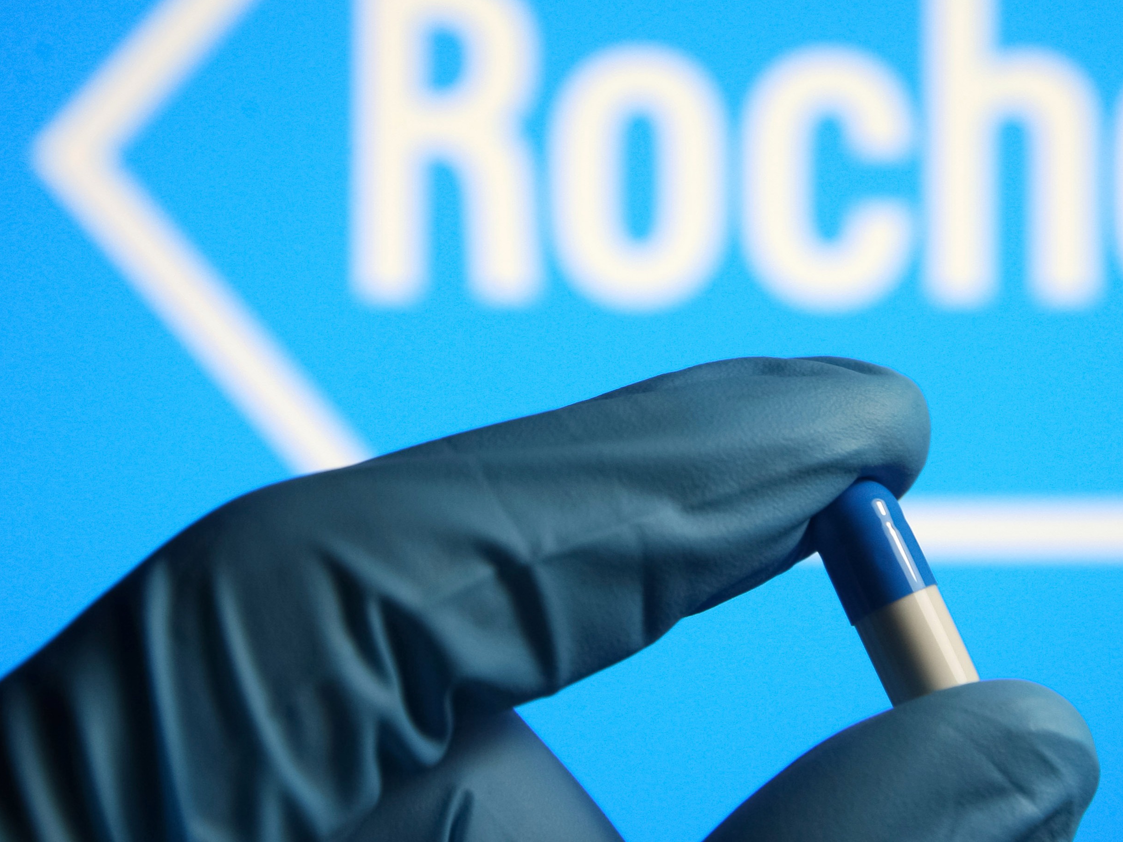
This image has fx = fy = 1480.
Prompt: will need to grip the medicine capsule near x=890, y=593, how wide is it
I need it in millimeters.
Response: 8 mm

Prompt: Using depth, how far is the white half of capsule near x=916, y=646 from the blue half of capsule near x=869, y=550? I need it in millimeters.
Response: 9 mm

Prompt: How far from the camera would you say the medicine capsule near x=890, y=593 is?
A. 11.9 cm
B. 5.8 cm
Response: A

